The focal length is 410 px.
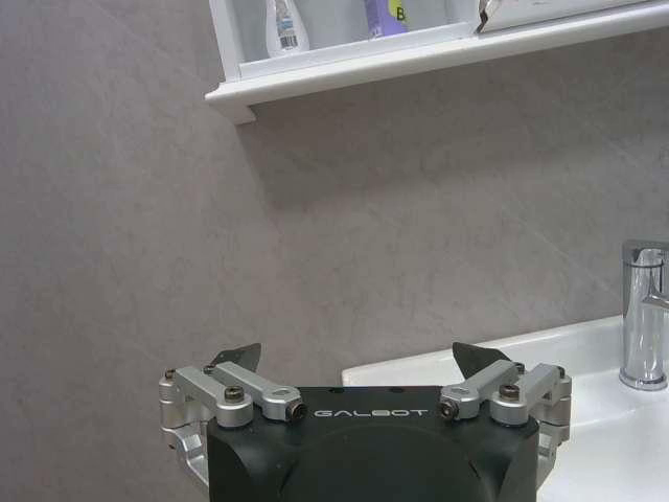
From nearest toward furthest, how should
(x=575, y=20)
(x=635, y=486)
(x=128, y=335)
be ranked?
(x=575, y=20) → (x=635, y=486) → (x=128, y=335)

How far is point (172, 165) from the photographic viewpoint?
54.6cm

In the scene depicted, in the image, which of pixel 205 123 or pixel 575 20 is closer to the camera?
pixel 575 20

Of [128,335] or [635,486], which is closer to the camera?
[635,486]

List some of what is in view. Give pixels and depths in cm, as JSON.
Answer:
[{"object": "tap", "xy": [644, 313], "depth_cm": 50.5}]

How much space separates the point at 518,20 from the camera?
0.425 metres

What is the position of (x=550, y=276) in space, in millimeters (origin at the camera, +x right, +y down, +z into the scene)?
(301, 30, 584)

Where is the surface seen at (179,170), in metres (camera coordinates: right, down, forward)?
(-0.213, -0.113, 0.547)

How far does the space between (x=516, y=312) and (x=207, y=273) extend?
0.442 m

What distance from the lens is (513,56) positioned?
535 mm

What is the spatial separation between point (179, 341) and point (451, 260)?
1.314ft

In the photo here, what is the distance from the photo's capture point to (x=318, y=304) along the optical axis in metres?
0.580

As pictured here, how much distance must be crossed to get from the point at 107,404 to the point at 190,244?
271 mm

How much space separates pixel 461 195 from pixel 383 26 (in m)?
0.234

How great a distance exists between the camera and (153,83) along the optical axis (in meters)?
0.529

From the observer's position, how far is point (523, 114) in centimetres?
54.7

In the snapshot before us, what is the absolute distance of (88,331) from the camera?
1.889 feet

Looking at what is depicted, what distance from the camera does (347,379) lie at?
1.885ft
